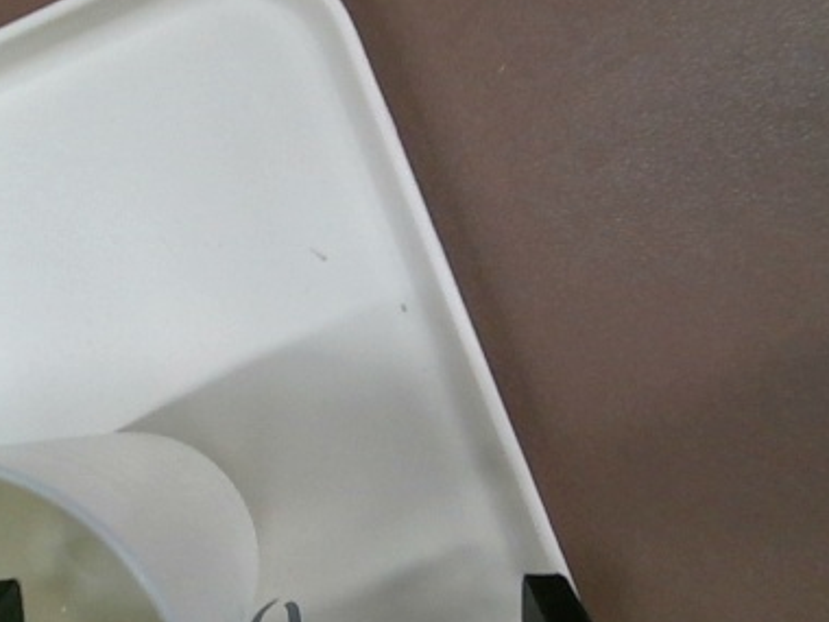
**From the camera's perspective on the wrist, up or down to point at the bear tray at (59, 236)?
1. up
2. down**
1

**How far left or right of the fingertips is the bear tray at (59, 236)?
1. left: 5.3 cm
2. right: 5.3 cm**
1

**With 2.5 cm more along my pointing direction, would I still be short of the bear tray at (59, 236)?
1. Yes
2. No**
1

